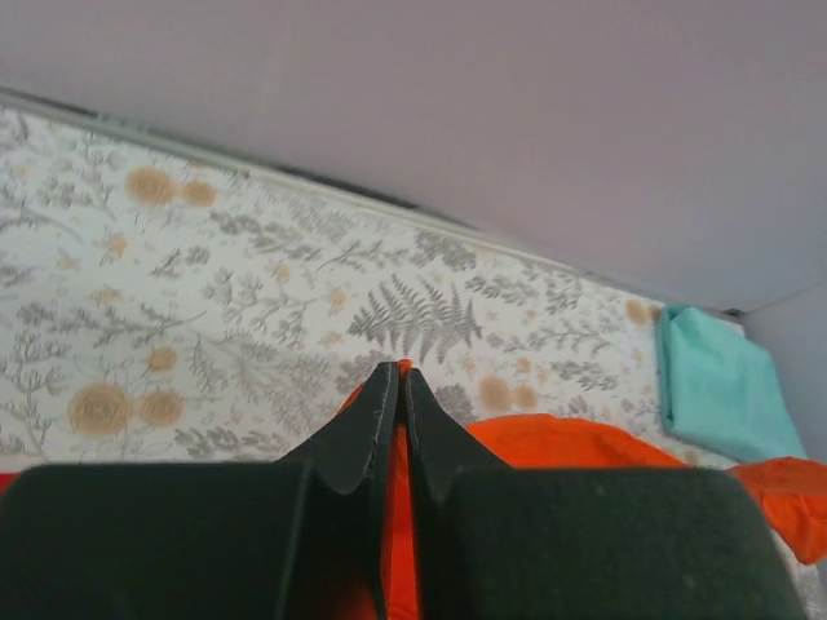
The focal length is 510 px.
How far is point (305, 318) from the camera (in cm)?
46.7
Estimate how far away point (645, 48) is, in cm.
40.9
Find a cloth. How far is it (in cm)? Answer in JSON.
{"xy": [721, 399], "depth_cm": 65.8}
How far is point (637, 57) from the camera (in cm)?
41.6
